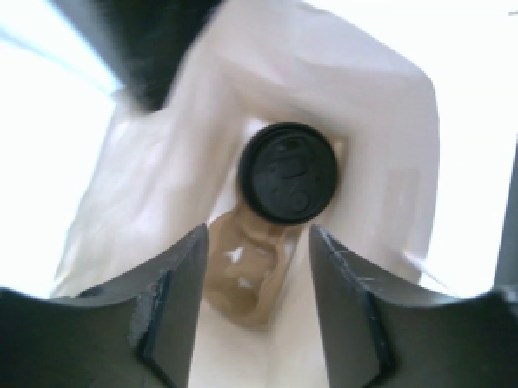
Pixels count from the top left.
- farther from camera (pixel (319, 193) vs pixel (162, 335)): Pixel (319, 193)
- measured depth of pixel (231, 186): 395 millimetres
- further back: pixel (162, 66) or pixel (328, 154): Pixel (328, 154)
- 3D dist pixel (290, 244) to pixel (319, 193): 86 millimetres
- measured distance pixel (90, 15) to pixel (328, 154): 259 millimetres
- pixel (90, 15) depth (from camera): 90 millimetres
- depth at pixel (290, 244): 377 millimetres
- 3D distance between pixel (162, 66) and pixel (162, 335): 98 millimetres
